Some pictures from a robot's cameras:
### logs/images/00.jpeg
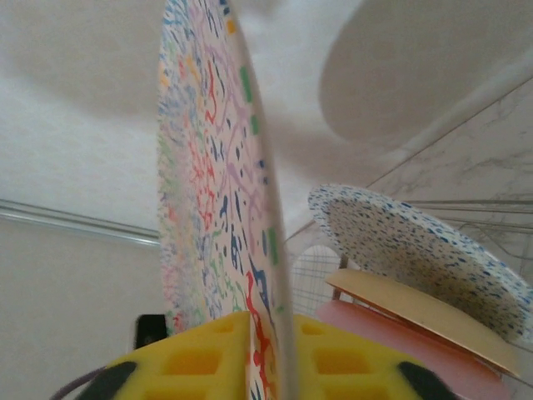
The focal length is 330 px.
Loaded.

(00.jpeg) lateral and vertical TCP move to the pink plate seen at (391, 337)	Right: 10.5 cm, down: 14.9 cm.
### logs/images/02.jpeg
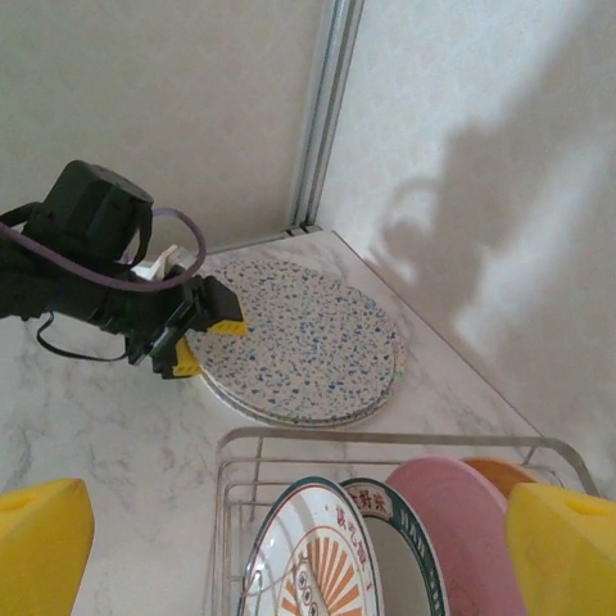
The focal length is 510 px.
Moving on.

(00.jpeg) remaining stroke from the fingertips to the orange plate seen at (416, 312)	13.9 cm.
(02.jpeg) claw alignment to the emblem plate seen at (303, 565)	Right: 0.3 cm, down: 22.9 cm.
